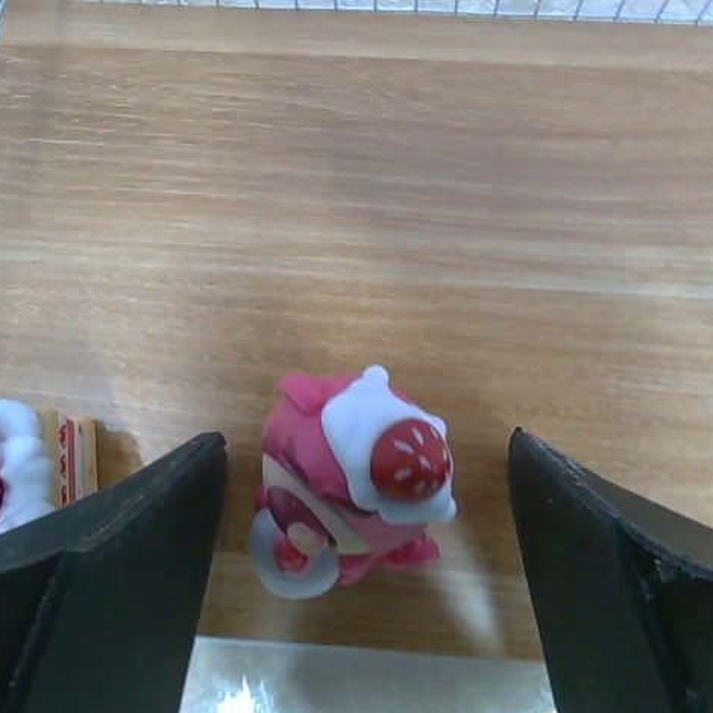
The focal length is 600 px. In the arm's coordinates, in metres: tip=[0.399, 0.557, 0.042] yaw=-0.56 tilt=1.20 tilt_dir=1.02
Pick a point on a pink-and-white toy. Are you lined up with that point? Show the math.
Pink-and-white toy: at (352, 492)
Going straight down, the gripper lands at: (364, 445)
Offset right in the image: about -0.001 m
Offset up in the image: about -0.018 m
Image right, in the arm's axes = (cos(yaw), sin(yaw)) = (cos(-0.56), sin(-0.56)) = (0.847, -0.531)
Image up, in the arm's axes = (-sin(yaw), cos(yaw)) = (0.531, 0.847)
Move = offset right * image right + offset up * image up = -0.001 * (0.847, -0.531) + (-0.018) * (0.531, 0.847) = (-0.010, -0.015) m
Goal = tip + move = (0.399, 0.557) + (-0.010, -0.015) = (0.389, 0.542) m
Distance to move = sqrt((-0.010)^2 + (-0.015)^2) = 0.018 m
Lined up (within 0.02 m)? 0.018 < 0.02, so yes
